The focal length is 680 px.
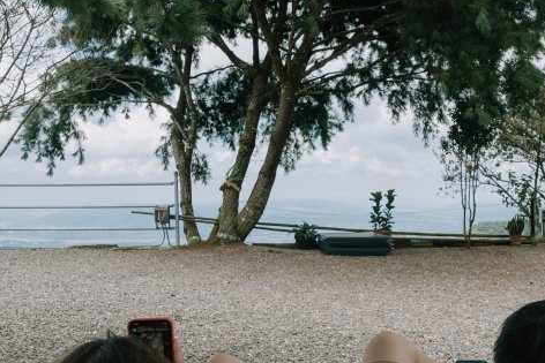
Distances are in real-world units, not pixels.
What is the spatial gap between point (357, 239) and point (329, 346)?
222 inches

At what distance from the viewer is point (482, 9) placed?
7.50 m

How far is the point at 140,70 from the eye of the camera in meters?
11.8

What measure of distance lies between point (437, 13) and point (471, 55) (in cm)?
68

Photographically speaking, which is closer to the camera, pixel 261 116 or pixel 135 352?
pixel 135 352

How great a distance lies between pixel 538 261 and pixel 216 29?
608 centimetres

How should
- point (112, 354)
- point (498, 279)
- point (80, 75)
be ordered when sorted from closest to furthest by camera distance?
point (112, 354) → point (498, 279) → point (80, 75)

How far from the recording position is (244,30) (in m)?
11.5

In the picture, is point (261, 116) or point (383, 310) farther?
point (261, 116)

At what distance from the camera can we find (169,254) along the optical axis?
10.2 m

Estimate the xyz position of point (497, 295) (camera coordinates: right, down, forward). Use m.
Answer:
(2.25, 1.14, 6.57)

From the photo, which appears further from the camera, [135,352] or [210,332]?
[210,332]

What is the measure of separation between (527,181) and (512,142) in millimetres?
892

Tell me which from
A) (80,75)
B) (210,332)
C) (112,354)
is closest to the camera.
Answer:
(112,354)

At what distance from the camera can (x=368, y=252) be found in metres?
10.0

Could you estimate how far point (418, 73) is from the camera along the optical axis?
36.9 feet

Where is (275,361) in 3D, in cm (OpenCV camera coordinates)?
(2, 110, 412)

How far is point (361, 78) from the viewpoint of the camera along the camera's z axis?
11565 mm

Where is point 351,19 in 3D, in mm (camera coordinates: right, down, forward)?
(1265, -2532, 10906)

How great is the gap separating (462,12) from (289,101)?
342 cm

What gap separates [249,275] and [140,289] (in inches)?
54.4

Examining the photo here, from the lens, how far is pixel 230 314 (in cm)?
570

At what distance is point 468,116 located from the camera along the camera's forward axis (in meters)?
8.43
